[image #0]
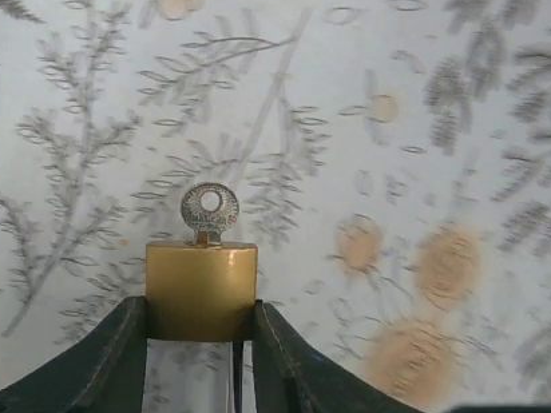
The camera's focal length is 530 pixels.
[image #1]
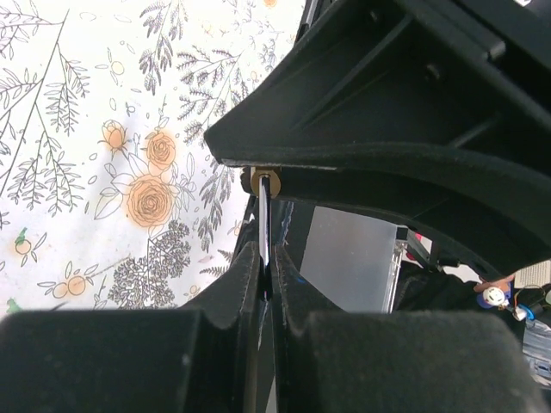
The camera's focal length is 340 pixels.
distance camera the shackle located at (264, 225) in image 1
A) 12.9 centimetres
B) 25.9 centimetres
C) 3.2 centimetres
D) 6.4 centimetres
A) 12.9 centimetres
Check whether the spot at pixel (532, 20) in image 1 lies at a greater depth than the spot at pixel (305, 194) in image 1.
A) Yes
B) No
B) No
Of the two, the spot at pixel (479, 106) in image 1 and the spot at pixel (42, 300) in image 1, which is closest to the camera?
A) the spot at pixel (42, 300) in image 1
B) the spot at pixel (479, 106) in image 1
B) the spot at pixel (479, 106) in image 1
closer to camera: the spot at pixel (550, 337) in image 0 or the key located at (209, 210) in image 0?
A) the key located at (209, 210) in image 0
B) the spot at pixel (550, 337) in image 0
A) the key located at (209, 210) in image 0
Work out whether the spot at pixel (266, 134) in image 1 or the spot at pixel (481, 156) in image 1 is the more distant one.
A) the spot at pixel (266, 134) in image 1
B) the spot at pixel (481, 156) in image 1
A) the spot at pixel (266, 134) in image 1
